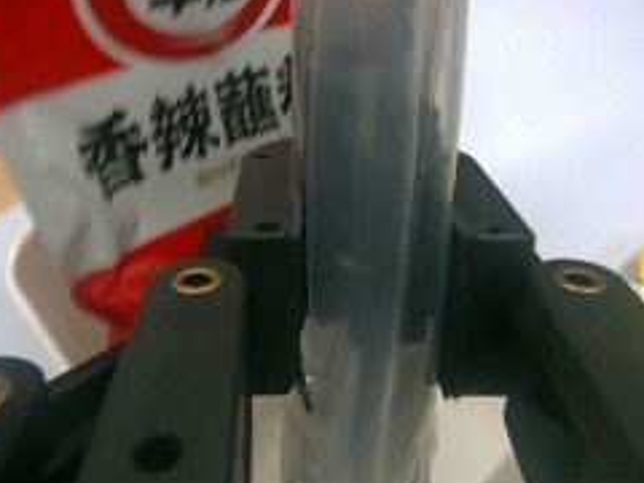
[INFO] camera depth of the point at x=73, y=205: 17.6 cm
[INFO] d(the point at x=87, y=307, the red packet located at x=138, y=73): 7.7 cm
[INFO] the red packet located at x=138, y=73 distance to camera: 18.4 cm
